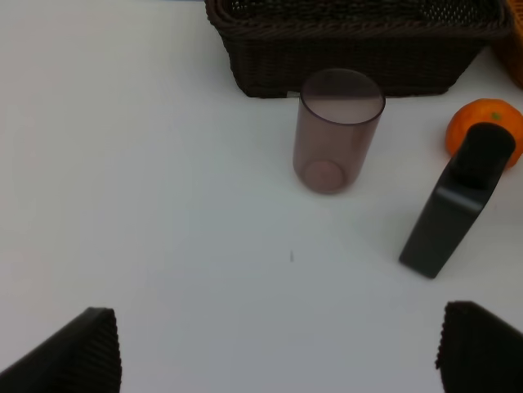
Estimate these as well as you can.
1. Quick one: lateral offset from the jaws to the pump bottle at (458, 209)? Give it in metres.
0.128m to the right.
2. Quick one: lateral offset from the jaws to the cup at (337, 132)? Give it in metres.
0.054m to the right.
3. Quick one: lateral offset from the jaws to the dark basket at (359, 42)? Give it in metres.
0.085m to the right.
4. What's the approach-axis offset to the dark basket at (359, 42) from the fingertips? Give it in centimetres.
37.1cm.
